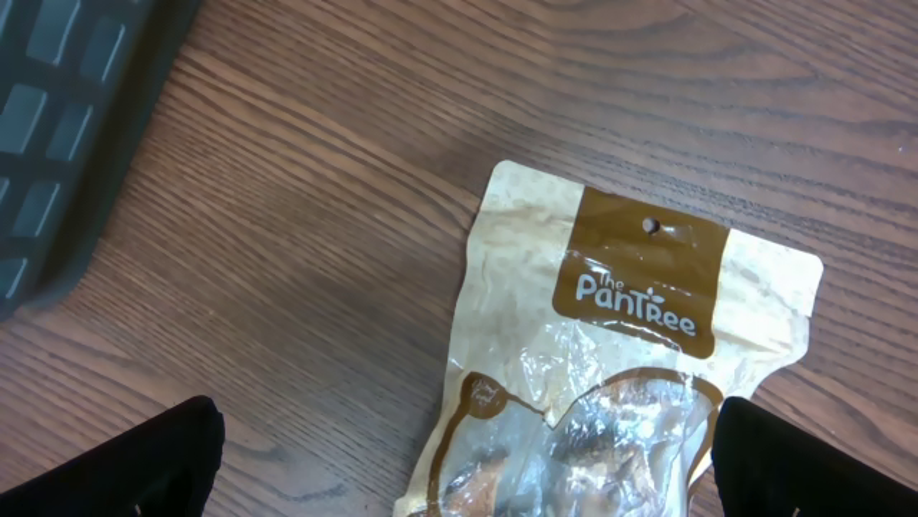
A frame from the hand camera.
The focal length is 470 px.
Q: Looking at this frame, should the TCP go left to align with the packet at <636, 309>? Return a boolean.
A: False
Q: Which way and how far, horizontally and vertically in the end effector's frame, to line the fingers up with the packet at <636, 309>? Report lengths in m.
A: The gripper should go 0.075 m right and 0.033 m down.
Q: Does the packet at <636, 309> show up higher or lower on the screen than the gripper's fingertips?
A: The packet at <636, 309> is higher in the camera image.
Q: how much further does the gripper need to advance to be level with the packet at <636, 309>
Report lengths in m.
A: 0.097 m along the approach axis.
